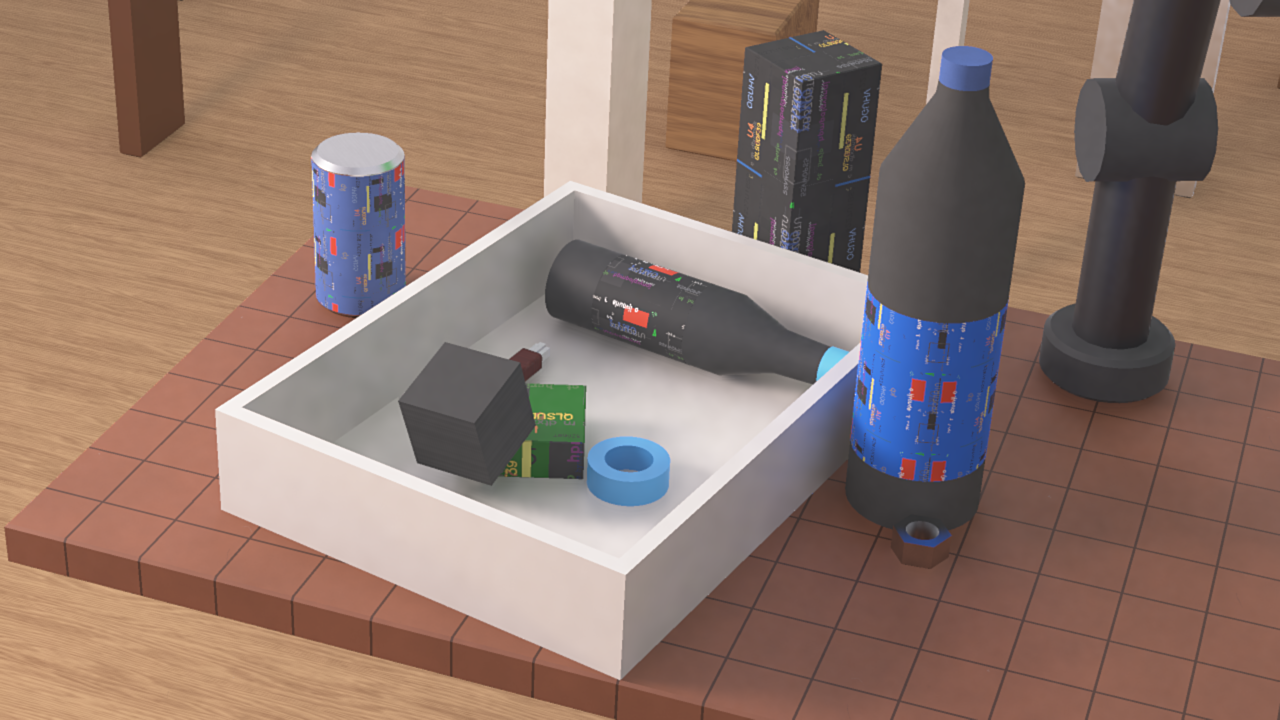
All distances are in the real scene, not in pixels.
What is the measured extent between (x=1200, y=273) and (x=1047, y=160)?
1.368ft

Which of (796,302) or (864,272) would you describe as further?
(864,272)

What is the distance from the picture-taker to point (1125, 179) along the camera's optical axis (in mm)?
1532

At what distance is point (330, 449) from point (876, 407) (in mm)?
341

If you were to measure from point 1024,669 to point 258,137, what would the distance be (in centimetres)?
256.7

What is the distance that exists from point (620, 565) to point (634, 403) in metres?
0.30

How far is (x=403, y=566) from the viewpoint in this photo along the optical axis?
1.37 metres

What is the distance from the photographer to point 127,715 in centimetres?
244.2

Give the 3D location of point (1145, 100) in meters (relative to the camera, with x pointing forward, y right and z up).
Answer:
(1.498, 0.334, 0.171)

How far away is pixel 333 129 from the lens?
3737 millimetres

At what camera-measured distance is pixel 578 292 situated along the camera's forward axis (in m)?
1.62

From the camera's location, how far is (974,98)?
1.33 metres

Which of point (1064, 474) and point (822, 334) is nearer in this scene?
point (1064, 474)

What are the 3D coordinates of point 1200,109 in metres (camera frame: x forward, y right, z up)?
(1.512, 0.374, 0.167)

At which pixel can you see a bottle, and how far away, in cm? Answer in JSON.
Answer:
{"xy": [936, 305], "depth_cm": 136.9}

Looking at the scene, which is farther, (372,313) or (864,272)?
(864,272)

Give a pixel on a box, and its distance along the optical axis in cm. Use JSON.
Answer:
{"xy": [807, 146], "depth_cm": 159.1}

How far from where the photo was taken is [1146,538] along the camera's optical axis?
1.46 metres

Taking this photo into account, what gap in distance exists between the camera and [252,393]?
142.2 centimetres
